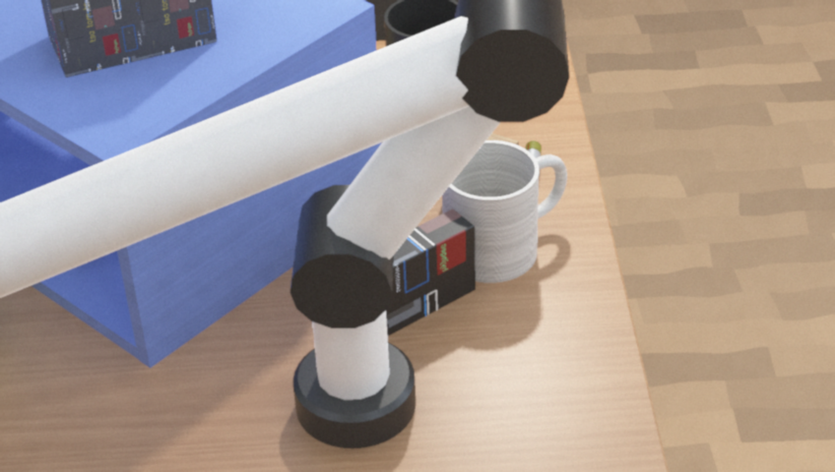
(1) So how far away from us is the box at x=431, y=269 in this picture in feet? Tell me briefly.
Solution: Roughly 4.1 ft.
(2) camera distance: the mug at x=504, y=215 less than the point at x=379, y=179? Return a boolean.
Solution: false
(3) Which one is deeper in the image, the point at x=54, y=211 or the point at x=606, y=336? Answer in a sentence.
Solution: The point at x=606, y=336, it's more distant.
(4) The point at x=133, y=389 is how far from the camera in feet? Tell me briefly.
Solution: Around 4.0 ft.
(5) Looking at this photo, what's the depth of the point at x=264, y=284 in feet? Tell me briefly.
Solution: Roughly 4.3 ft.
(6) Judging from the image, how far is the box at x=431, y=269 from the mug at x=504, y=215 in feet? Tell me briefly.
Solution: Approximately 0.2 ft.
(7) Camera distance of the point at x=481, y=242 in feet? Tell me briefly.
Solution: Looks like 4.2 ft.
